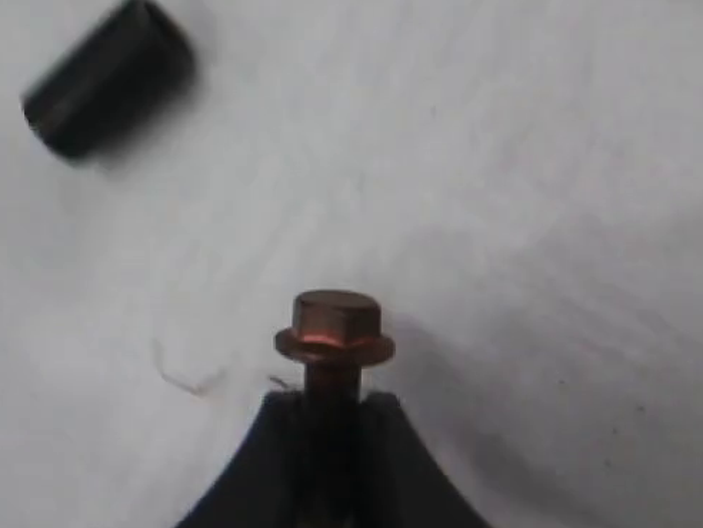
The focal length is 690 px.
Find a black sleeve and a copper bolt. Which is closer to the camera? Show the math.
Black sleeve: at (105, 79), depth ~ 13.2 cm
Copper bolt: at (333, 332), depth ~ 10.4 cm
Comparison: 10.4 < 13.2
Closer: copper bolt
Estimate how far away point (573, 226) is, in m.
0.126
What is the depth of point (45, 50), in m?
0.155
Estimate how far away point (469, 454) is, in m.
0.136
